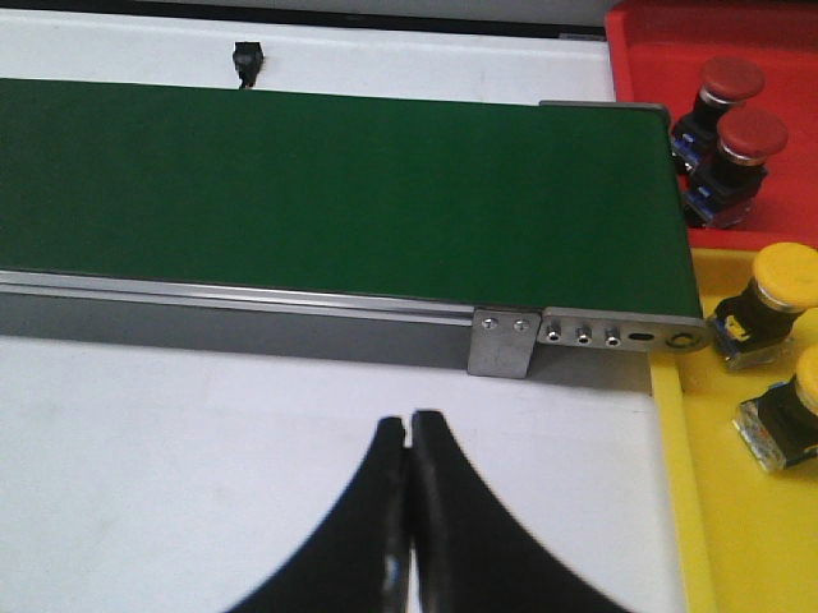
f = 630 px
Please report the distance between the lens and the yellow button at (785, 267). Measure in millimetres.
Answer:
About 307 mm.
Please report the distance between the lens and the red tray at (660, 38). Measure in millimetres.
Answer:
About 521 mm.
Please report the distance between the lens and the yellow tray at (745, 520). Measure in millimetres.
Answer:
About 314 mm.
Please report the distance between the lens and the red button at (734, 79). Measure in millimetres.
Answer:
About 385 mm.
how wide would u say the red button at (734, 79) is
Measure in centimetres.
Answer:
About 3.6 cm.
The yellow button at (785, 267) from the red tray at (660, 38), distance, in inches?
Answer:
About 11.5 in.
